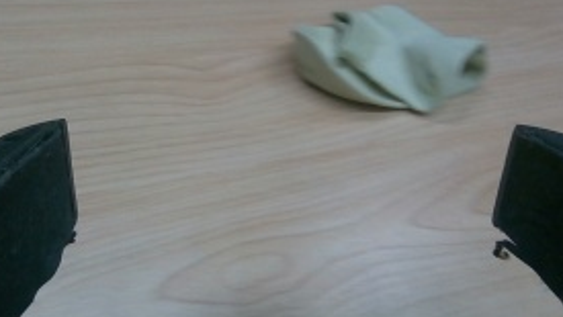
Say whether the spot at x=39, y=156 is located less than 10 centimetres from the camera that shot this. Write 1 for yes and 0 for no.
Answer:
1
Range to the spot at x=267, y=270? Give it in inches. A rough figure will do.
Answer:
About 6 inches
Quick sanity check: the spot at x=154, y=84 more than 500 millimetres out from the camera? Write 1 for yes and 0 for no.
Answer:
0
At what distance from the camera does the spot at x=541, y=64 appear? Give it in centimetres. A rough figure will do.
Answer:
About 29 centimetres
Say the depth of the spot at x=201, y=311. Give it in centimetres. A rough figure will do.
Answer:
About 14 centimetres
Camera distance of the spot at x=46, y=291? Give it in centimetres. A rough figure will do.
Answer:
About 13 centimetres
